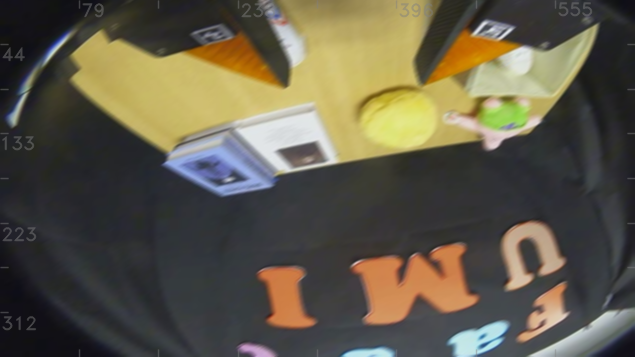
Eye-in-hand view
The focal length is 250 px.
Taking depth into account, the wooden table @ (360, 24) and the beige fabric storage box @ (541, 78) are 321 millimetres apart.
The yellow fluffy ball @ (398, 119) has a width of 158 millimetres.
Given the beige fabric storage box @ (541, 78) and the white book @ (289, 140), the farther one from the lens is the white book.
